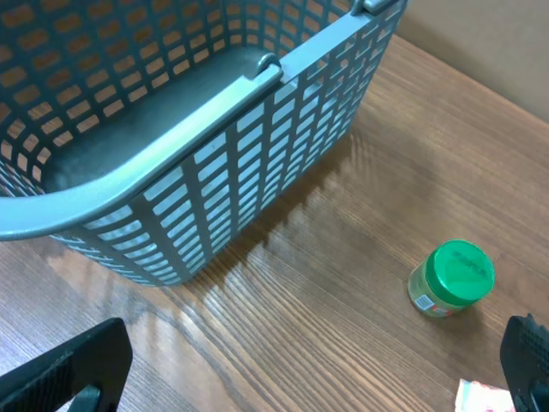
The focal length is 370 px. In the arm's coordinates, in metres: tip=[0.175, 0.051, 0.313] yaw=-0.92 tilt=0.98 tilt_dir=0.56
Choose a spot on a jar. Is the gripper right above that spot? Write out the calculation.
Jar: pixel (452, 279)
Where the gripper would land: (274, 395)
Error right in the image ≈ 0.171 m
Error up in the image ≈ 0.104 m
Image right, in the arm's axes = (cos(yaw), sin(yaw)) = (cos(-0.92), sin(-0.92)) = (0.606, -0.796)
Image up, in the arm's axes = (-sin(yaw), cos(yaw)) = (0.796, 0.606)
Move = error right × image right + error up × image up = 0.171 × (0.606, -0.796) + 0.104 × (0.796, 0.606) = (0.186, -0.073) m
New position = tip + move = (0.175, 0.051) + (0.186, -0.073) = (0.361, -0.022) m
Distance to move = √(0.186² + (-0.073)²) = 0.200 m
Lined up (within 0.02 m)? 0.200 ≥ 0.02, so no
